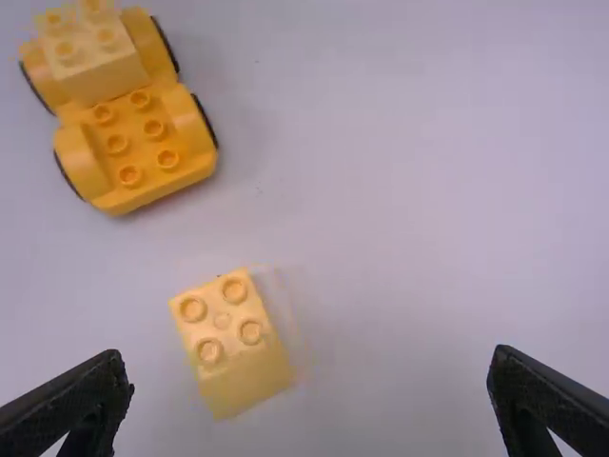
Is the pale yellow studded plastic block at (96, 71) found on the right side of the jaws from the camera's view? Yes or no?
No

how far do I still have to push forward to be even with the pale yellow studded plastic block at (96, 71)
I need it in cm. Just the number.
8.7

